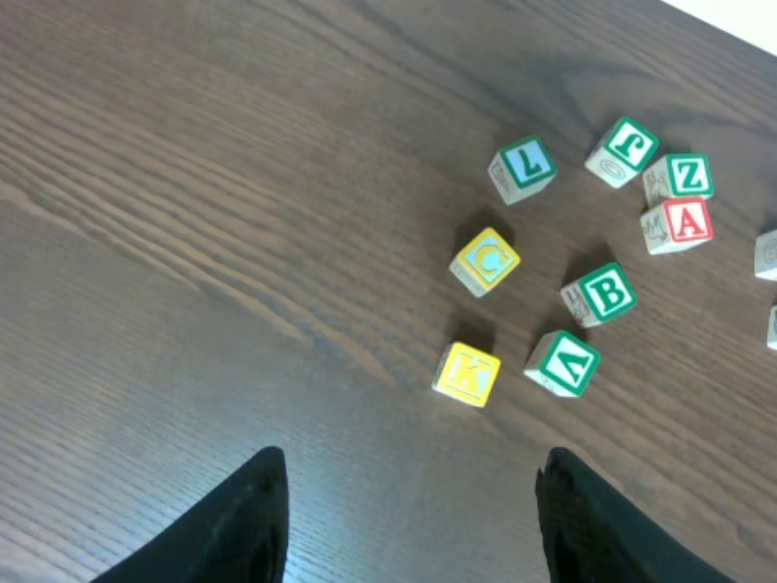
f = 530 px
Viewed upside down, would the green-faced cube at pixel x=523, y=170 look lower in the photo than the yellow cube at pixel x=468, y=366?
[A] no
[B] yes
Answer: [B]
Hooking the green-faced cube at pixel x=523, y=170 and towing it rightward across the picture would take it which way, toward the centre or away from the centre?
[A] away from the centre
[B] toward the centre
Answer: [A]
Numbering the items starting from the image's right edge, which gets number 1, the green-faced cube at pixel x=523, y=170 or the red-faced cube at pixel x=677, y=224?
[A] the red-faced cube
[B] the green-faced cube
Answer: [A]
